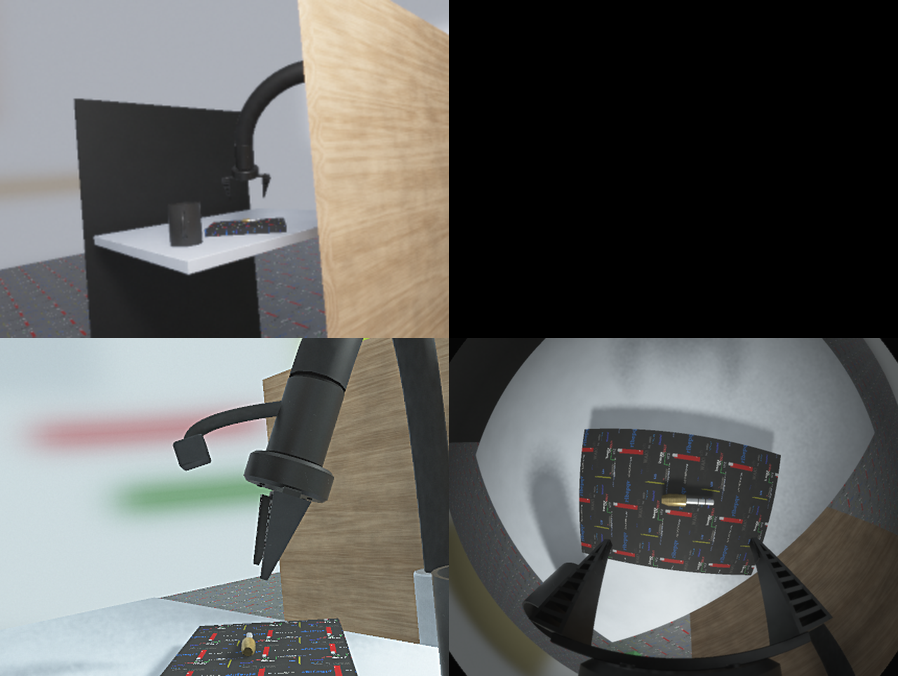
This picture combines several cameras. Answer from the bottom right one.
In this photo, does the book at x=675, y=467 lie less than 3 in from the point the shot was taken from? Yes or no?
No.
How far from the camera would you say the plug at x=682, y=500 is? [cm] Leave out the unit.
16.6
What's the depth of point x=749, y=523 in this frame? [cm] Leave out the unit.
18.2
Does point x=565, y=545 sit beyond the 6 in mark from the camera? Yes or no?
Yes.
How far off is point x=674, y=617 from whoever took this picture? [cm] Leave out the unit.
24.8
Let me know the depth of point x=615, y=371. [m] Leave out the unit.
0.163
